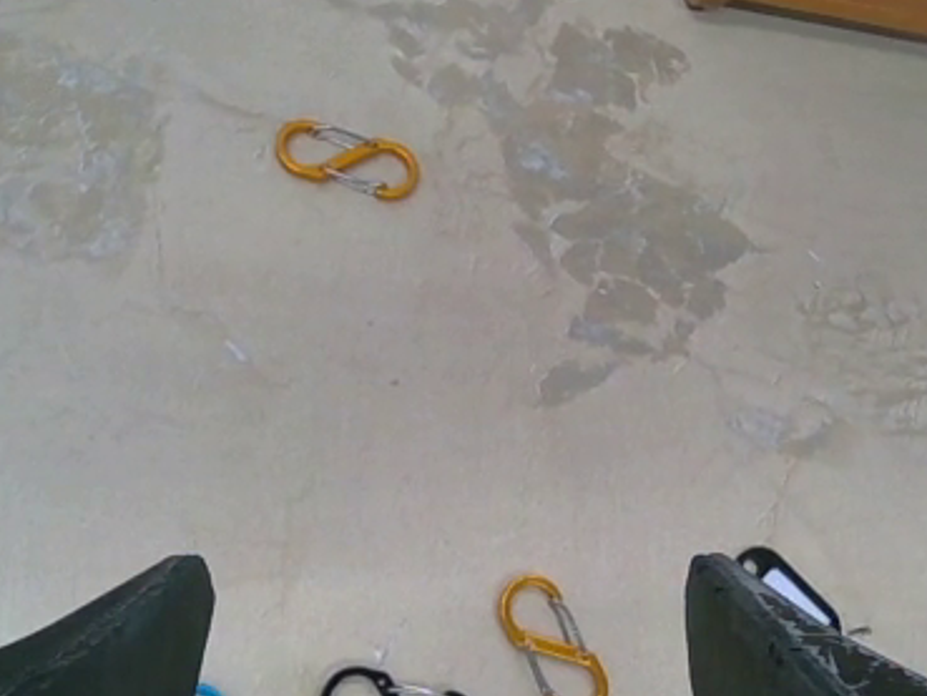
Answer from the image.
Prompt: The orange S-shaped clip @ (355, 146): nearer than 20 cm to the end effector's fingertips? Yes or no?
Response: No.

